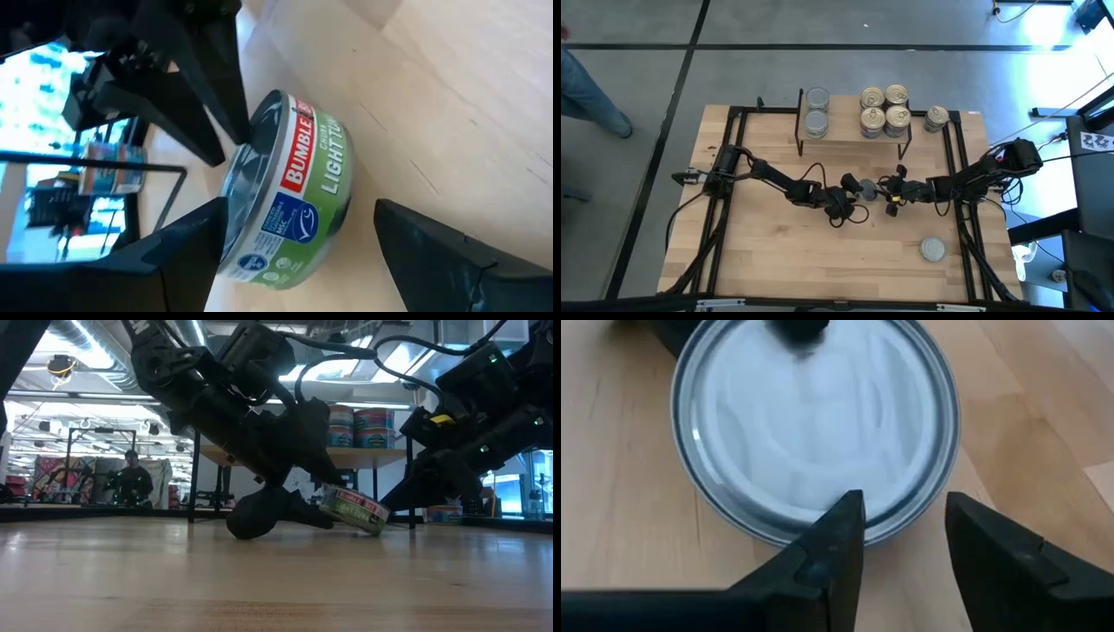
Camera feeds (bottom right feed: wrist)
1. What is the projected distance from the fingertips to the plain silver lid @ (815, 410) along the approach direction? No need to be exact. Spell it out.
two centimetres
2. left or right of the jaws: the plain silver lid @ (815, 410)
left
